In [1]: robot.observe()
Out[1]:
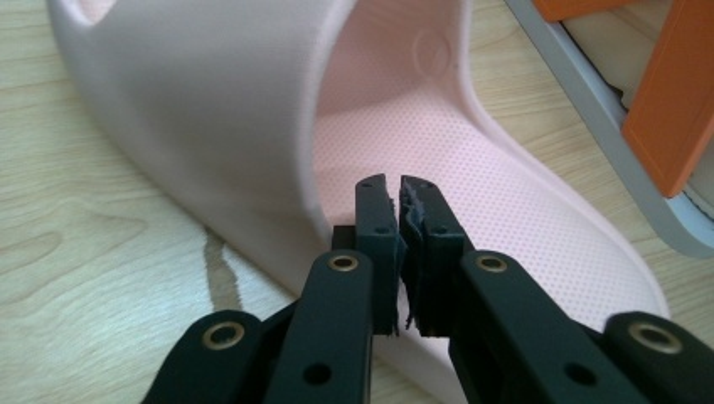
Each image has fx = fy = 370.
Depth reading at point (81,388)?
About 10.3 centimeters.

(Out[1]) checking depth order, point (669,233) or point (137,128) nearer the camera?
Point (137,128).

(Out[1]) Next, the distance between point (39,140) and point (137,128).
About 4.7 centimeters.

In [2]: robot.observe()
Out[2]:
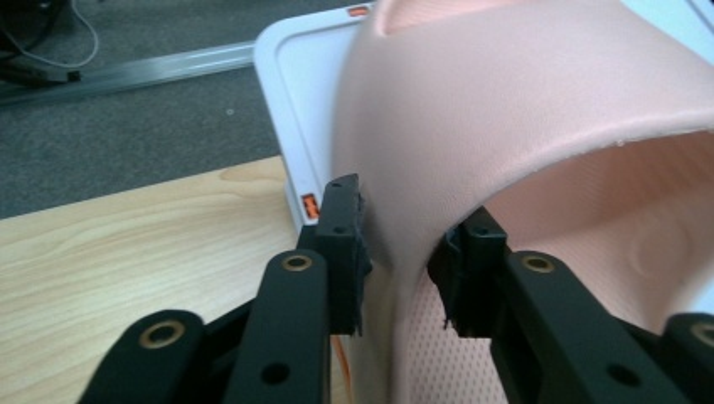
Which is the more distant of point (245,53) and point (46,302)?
Point (245,53).

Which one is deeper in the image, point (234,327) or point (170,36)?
Point (170,36).

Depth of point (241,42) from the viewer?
About 113.6 centimeters.

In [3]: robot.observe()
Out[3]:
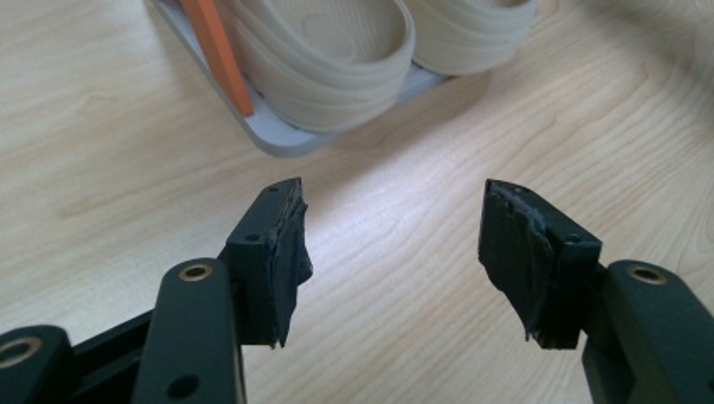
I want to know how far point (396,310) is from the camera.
About 19.1 centimeters.

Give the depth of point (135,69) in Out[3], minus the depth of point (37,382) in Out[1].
12.2 centimeters.

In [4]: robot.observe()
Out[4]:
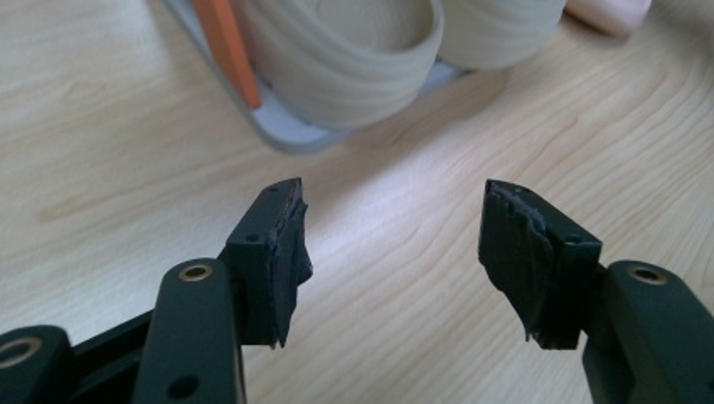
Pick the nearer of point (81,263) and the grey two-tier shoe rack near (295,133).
Point (81,263).

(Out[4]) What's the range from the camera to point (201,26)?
About 18.4 centimeters.

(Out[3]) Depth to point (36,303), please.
About 16.2 centimeters.

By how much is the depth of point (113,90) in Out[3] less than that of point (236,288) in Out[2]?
7.4 centimeters.

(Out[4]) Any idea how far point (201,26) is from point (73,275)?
About 13.0 centimeters.

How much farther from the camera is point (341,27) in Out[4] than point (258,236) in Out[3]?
11.4 centimeters.

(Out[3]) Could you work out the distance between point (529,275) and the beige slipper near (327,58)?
About 13.6 centimeters.

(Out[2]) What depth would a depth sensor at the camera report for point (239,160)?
About 101.9 centimeters.

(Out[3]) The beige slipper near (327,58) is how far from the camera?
About 17.3 centimeters.

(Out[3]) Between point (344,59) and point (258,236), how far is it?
About 15.6 centimeters.

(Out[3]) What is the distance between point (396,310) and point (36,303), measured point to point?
About 16.7 centimeters.

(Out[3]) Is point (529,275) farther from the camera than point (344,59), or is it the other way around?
Point (344,59).

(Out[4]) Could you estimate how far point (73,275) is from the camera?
About 15.1 centimeters.

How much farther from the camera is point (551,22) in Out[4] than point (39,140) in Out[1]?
8.7 centimeters.

